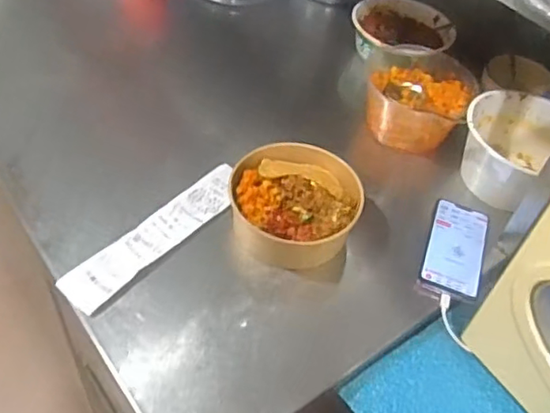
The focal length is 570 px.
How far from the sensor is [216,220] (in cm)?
72.2

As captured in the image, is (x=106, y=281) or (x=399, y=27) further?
(x=399, y=27)

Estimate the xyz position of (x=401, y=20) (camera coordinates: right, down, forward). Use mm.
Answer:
(223, -325, 999)

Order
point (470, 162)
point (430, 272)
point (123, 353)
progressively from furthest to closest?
point (470, 162)
point (430, 272)
point (123, 353)

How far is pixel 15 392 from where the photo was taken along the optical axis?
134.5 centimetres

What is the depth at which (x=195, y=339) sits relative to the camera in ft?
2.01

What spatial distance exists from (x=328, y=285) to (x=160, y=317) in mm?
203

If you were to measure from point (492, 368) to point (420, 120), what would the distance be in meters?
0.35

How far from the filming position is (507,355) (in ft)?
1.99

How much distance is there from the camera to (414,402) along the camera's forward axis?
620mm

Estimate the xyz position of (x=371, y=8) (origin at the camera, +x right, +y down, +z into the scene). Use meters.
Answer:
(0.169, -0.349, 1.006)

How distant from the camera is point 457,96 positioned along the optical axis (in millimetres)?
850

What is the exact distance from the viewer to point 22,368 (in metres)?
1.38

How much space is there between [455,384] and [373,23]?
63.5 cm

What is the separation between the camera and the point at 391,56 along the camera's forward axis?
88.2cm

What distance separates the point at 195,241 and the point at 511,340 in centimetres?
37.2

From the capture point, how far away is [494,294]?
585 mm

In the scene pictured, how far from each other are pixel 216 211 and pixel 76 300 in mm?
200

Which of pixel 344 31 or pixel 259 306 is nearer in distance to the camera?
pixel 259 306

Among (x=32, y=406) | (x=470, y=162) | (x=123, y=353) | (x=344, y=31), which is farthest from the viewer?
(x=32, y=406)

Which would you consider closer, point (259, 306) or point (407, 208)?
point (259, 306)

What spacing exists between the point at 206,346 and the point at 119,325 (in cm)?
9.5

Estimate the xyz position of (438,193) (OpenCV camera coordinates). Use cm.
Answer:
(25.8, -2.1, 89.4)
